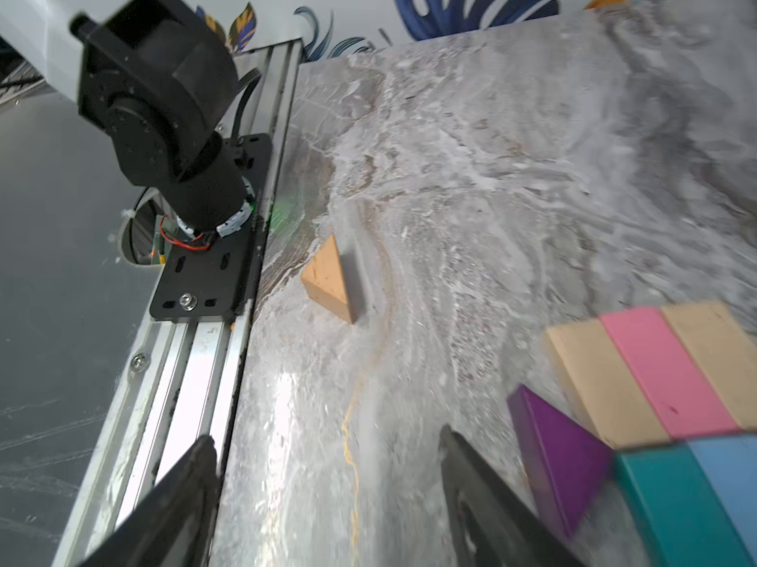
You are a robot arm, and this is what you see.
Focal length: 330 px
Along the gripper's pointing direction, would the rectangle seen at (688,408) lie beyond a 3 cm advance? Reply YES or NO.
YES
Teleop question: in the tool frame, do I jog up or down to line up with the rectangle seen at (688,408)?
Down
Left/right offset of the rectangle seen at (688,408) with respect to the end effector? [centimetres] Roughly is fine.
Right by 17 cm
